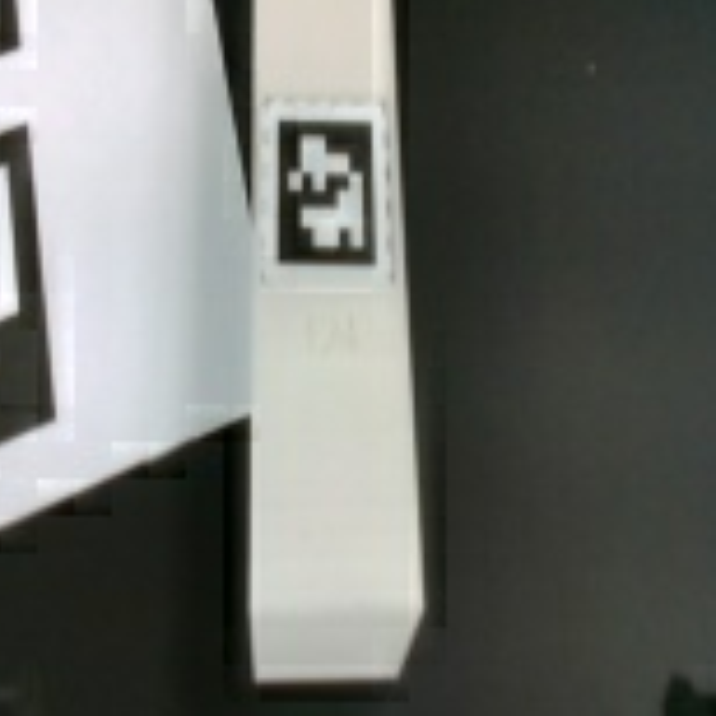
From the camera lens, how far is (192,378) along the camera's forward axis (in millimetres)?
168

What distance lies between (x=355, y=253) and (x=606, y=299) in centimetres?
7.1

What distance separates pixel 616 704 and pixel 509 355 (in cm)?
4.9

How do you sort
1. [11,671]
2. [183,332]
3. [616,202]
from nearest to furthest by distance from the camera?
1. [11,671]
2. [183,332]
3. [616,202]

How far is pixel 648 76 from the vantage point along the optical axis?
0.203 m

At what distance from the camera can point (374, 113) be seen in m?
0.156

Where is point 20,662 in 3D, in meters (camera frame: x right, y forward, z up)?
(-0.070, 0.149, -0.036)

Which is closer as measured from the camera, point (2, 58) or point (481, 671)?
point (481, 671)

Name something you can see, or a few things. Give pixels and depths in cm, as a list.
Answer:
- white leg (327, 290): 14.4 cm

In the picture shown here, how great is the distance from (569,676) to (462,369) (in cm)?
4.4

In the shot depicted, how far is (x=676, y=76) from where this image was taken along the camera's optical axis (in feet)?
0.669

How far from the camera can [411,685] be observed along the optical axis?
6.12 inches

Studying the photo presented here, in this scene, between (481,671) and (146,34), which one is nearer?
(481,671)

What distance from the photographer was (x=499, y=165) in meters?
0.192

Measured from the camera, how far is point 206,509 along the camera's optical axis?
16.1cm

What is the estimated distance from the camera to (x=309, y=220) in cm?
14.8

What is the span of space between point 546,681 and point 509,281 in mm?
55

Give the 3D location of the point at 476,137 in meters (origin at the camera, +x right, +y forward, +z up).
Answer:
(0.031, 0.193, 0.032)
